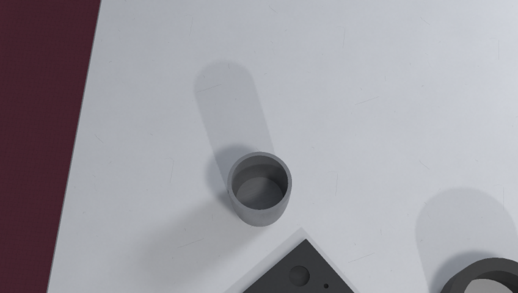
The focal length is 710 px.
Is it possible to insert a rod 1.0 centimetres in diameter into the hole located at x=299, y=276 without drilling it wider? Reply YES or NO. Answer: YES
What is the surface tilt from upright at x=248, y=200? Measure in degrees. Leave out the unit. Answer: 90
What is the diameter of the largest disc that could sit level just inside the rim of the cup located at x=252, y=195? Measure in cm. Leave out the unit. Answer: 5.6
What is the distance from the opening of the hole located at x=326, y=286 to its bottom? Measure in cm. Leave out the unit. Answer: 0.6
